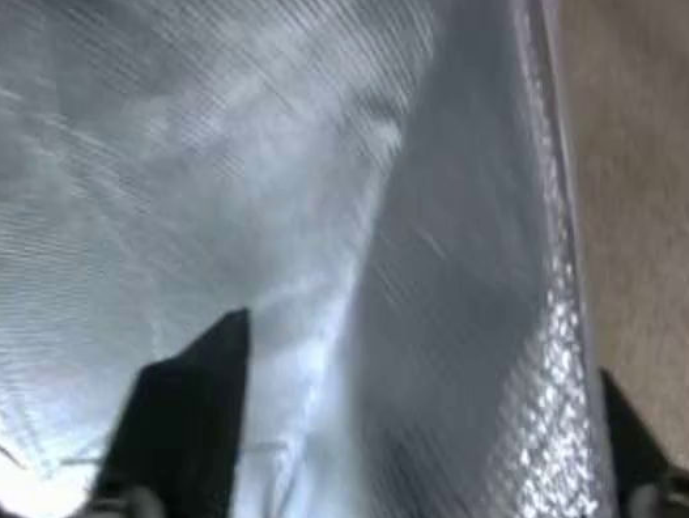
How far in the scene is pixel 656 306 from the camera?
0.453 metres

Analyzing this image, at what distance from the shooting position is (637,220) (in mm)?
487

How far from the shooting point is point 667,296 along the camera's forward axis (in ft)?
1.509

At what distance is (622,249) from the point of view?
1.544 feet

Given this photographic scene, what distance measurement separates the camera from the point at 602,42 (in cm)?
56.9

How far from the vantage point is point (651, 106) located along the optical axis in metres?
0.549
